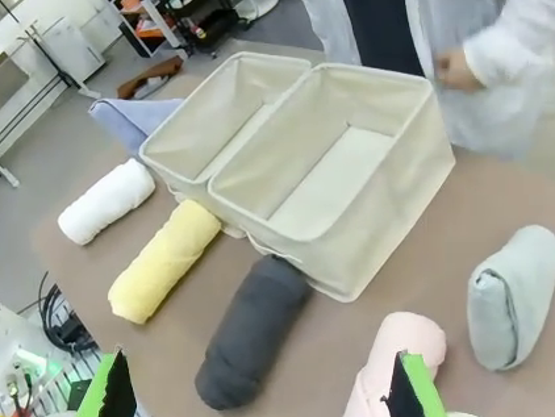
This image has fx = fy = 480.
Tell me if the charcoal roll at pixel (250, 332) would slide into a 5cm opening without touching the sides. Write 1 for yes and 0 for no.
0
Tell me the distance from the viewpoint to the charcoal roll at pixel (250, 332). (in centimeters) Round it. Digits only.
58
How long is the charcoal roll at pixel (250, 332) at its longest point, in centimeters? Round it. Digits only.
21
